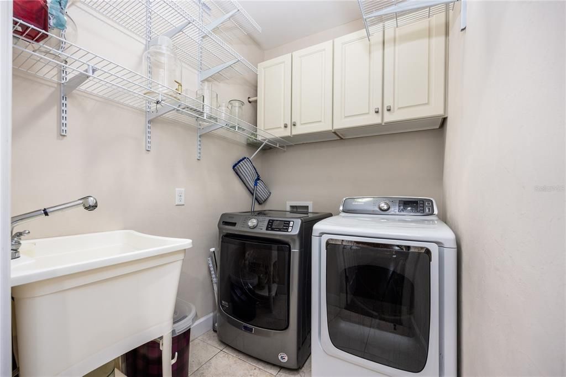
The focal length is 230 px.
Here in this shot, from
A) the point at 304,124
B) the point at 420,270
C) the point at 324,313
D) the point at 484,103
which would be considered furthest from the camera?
the point at 304,124

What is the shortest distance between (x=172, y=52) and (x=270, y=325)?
1872 mm

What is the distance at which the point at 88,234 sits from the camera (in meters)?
1.13

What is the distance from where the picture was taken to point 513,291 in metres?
0.58

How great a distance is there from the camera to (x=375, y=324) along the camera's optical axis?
1.15 m

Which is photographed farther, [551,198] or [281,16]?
[281,16]

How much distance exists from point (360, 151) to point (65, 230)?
2090 mm

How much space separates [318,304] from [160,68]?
170 cm

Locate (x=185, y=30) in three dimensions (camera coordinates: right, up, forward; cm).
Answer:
(-66, 108, 155)

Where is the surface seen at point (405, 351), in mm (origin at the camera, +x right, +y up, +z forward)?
(589, -783, 1089)

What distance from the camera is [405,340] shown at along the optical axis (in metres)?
1.09

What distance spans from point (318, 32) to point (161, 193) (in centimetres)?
211

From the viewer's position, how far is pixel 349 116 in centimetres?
175

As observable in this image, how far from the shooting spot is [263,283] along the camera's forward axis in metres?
1.52

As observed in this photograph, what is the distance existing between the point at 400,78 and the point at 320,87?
1.92 feet

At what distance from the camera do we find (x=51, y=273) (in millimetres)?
634

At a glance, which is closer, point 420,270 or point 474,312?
point 474,312

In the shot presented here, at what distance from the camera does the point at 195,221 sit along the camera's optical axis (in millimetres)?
1778

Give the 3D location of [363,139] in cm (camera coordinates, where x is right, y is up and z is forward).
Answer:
(74, 45, 207)

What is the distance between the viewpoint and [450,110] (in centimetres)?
139

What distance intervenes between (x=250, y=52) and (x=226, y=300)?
7.72 feet

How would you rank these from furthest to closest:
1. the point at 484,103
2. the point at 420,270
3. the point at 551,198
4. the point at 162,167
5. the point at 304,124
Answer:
the point at 304,124 → the point at 162,167 → the point at 420,270 → the point at 484,103 → the point at 551,198

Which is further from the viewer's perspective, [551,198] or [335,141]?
[335,141]
